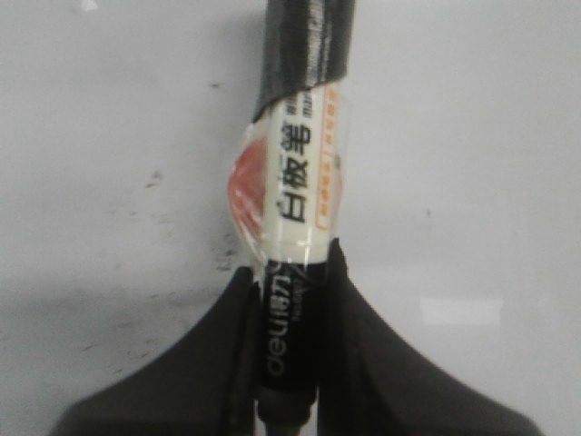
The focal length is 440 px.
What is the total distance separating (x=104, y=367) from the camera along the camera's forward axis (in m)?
0.195

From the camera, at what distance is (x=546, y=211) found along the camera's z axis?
16.5 centimetres

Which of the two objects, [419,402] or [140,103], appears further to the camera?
[140,103]

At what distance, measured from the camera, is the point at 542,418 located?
20.3cm

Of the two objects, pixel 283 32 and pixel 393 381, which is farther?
pixel 283 32

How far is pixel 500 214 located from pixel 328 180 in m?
0.090

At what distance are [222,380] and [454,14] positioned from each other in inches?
4.97

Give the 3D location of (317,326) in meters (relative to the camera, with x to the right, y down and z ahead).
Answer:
(0.006, 0.030, 0.106)

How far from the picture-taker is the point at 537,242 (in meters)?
0.170

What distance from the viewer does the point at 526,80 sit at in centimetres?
14.7

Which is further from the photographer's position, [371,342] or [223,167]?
[223,167]

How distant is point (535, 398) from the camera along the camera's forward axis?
199 millimetres

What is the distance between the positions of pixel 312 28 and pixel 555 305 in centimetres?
15.1

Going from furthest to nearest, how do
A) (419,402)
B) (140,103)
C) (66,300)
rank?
1. (66,300)
2. (140,103)
3. (419,402)

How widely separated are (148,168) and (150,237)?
28 mm

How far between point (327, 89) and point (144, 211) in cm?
9.2

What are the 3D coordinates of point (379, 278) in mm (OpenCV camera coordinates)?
(35, 32, 177)

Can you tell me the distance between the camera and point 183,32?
0.468ft

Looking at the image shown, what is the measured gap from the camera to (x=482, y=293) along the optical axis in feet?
0.587

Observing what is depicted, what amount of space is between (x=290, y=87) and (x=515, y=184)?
10.0 cm

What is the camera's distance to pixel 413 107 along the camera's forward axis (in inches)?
5.93

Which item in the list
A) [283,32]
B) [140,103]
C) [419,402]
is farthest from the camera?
[140,103]

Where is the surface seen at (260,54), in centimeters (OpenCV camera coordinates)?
(-1.0, -4.6, 14.5)
